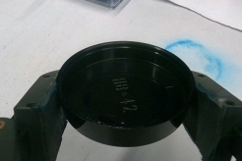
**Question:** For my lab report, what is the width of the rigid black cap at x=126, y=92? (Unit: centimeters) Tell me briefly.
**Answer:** roughly 5.0cm

